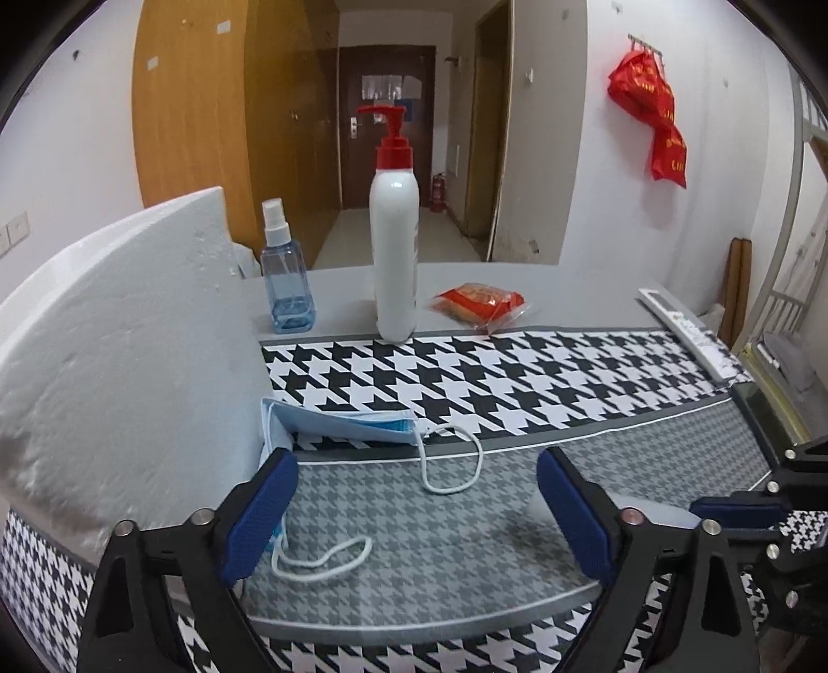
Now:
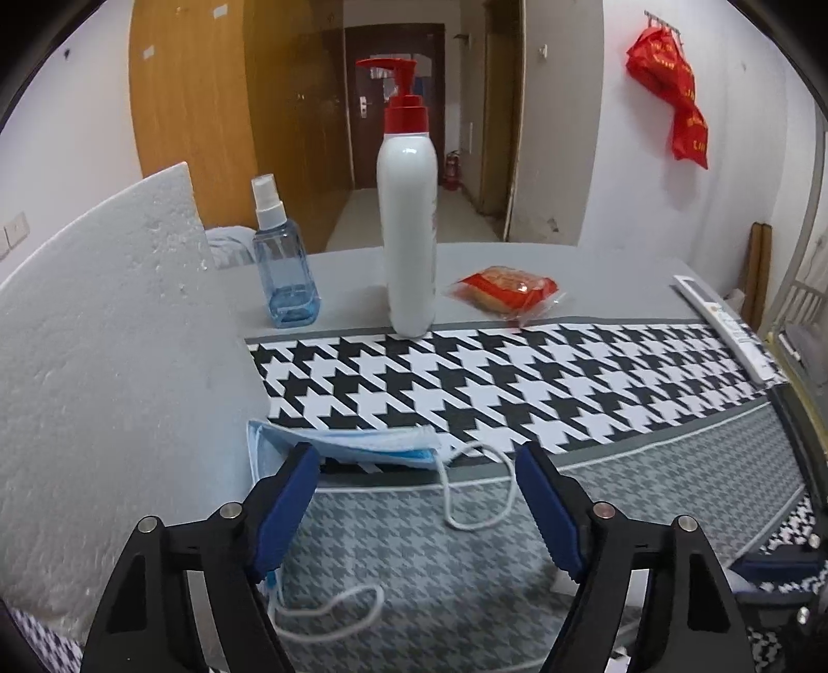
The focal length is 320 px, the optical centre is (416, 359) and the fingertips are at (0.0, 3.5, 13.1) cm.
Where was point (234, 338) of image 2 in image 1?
[250, 335]
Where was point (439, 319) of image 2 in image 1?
[419, 327]
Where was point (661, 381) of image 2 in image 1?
[618, 379]
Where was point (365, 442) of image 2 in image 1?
[359, 419]
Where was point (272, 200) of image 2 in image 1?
[279, 221]
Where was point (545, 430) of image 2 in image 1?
[509, 417]
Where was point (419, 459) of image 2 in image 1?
[403, 431]
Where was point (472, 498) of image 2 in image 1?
[445, 469]
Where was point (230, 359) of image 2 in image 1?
[247, 351]
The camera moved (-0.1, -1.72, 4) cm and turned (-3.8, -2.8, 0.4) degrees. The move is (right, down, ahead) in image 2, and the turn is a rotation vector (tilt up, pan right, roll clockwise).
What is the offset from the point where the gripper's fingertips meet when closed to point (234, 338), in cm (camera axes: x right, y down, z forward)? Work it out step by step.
Match in image 1: (250, 335)
Lens distortion: too large to triangulate
Depth by eye ≈ 15.2 cm
Right of the camera ≈ -9.8 cm
Down from the camera ≈ -1.1 cm
Offset = (right, down, depth) - fingertips = (-9.8, -1.1, 15.2) - (0.0, 3.5, 13.1) = (-9.8, -4.6, 2.1) cm
Between the fingers? no
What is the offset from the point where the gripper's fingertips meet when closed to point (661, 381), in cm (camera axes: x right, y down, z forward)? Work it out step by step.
Match in image 1: (618, 379)
Lens distortion: too large to triangulate
Depth by eye ≈ 20.4 cm
Right of the camera ≈ 20.0 cm
Down from the camera ≈ 1.8 cm
Offset = (right, down, depth) - fingertips = (20.0, 1.8, 20.4) - (0.0, 3.5, 13.1) = (20.0, -1.7, 7.3) cm
Between the fingers? no
